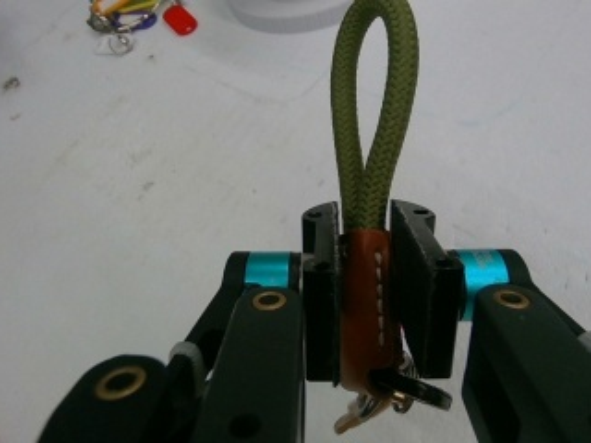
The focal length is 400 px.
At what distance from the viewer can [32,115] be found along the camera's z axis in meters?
0.375

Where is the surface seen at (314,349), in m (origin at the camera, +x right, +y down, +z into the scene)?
(0.004, 0.026, 0.081)

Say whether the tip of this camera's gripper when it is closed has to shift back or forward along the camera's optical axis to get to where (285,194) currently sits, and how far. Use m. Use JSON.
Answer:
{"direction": "forward", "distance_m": 0.142}

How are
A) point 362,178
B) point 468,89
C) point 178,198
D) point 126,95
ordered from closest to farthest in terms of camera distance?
1. point 362,178
2. point 468,89
3. point 178,198
4. point 126,95

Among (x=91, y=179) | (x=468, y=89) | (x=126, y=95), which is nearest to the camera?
(x=468, y=89)

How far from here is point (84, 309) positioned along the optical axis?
0.844ft

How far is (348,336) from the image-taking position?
0.095 metres

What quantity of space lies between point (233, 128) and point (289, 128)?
0.043 m

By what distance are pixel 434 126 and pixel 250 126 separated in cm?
12.8

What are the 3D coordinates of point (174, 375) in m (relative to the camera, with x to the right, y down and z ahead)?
(-0.018, 0.023, 0.062)

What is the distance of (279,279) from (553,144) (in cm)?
20.7

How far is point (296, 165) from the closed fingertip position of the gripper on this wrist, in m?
0.157

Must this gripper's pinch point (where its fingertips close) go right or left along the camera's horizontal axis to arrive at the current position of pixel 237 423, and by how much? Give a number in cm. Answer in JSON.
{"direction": "left", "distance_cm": 2.3}

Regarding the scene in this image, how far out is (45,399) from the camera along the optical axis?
0.774ft

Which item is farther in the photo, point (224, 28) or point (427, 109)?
point (224, 28)

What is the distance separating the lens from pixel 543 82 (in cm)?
23.7

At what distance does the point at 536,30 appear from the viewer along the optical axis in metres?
0.257

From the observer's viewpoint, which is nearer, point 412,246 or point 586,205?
point 412,246

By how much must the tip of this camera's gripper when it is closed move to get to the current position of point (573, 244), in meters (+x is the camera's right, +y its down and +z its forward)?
(0.122, 0.005, 0.079)

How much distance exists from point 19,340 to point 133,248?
8.8 cm

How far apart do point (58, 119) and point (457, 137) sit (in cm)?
33.0

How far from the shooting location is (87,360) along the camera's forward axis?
9.42 inches

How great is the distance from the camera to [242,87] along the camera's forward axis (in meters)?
0.312

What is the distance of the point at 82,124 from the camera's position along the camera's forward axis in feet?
1.141

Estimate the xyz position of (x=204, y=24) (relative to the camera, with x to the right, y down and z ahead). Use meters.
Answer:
(-0.082, -0.177, 0.366)

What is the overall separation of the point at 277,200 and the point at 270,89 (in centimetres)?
9.9

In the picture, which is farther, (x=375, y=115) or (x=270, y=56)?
(x=270, y=56)
